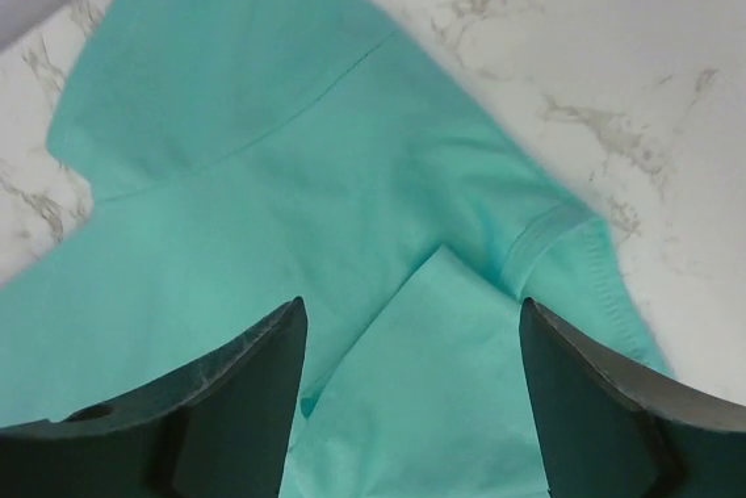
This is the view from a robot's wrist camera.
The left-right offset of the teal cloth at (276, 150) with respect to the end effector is 7.1 cm to the left.
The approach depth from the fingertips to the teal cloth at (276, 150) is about 13.0 cm.
